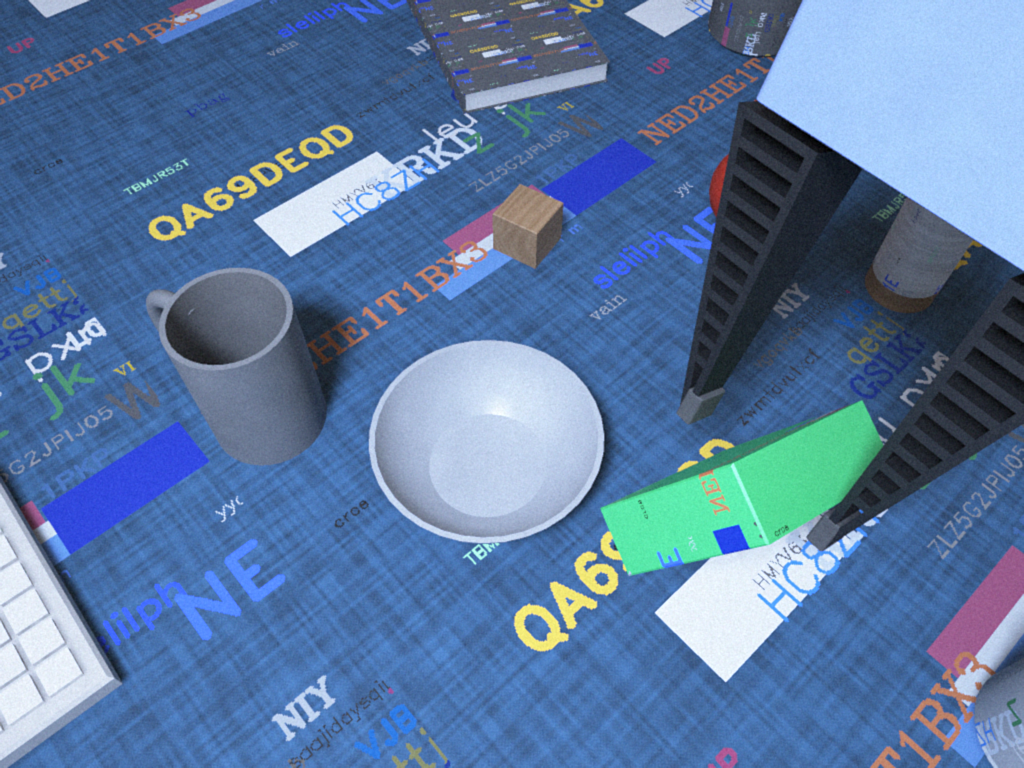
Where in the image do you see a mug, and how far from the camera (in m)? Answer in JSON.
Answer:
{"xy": [253, 391], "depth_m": 0.410}

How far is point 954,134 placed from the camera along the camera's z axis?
0.706 feet

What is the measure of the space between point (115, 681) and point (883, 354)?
0.46 meters

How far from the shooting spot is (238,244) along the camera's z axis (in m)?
0.56

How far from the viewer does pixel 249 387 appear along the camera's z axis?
407mm

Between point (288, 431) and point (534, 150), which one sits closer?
point (288, 431)

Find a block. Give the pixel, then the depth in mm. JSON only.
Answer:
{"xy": [527, 225], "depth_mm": 528}

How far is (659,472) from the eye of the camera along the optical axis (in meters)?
0.47

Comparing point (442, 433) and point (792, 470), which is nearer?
point (792, 470)

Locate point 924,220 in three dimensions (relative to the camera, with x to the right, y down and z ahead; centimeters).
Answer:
(23.8, -9.4, 47.6)

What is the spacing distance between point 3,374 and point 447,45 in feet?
1.32

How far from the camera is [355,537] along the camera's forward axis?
443 mm

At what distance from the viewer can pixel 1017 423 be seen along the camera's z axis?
231mm

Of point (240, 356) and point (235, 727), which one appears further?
point (240, 356)

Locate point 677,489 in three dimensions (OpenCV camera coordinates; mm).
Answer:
(60, 38, 300)

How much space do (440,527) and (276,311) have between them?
147 millimetres

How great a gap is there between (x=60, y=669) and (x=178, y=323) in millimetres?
173

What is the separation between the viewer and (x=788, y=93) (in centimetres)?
24.8

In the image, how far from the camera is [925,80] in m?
0.22
